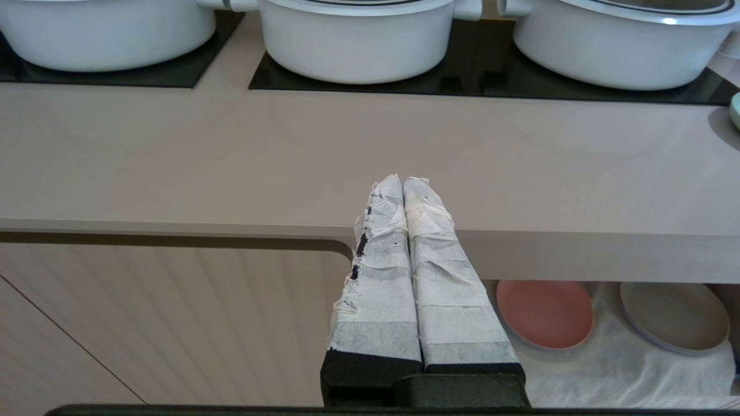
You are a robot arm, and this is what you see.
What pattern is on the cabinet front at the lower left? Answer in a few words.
Parallel ridges or grooves
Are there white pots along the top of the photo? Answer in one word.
Yes
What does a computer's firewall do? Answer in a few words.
Filters network traffic
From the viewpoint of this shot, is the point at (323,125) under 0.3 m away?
no
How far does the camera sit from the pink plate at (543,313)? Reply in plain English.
I'd estimate 0.781 m.
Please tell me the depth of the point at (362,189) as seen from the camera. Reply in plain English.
About 0.416 m.
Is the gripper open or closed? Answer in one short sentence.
The gripper is closed.
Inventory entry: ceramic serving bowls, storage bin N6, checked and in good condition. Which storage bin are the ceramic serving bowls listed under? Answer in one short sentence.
The ceramic serving bowls are listed under storage bin N6.
